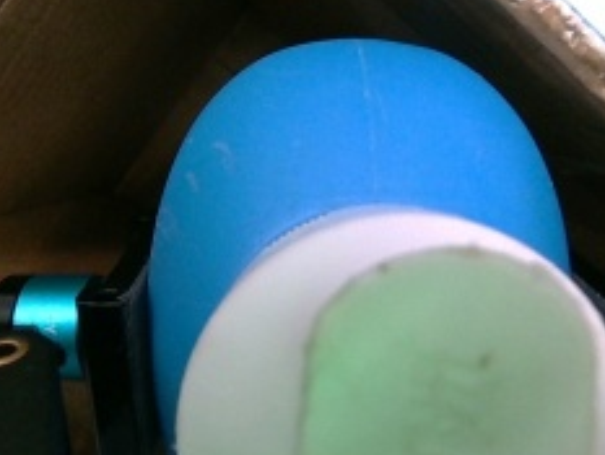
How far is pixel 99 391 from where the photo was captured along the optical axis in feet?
0.275

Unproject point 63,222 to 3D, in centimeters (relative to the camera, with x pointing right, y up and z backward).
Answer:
(-7.5, 0.2, -17.5)

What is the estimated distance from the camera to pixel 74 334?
83 mm

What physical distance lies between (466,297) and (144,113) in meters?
0.161

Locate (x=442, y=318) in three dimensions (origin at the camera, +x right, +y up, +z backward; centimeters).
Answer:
(1.4, -0.9, -5.7)

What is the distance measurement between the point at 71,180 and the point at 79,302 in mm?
106

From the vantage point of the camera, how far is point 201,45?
0.198 m

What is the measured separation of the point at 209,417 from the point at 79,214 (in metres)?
0.143

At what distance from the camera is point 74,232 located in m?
0.175

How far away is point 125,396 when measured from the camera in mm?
84

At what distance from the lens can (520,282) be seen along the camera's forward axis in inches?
2.28

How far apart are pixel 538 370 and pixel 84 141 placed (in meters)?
0.145

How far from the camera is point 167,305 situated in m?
0.085

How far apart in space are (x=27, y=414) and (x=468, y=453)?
0.048 meters

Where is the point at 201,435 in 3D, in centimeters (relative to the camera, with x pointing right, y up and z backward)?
(-1.1, -2.3, -6.2)

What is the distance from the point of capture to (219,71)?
22.0 cm

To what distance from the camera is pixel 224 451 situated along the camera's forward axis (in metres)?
0.061

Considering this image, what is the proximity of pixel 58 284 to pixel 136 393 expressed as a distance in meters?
0.021
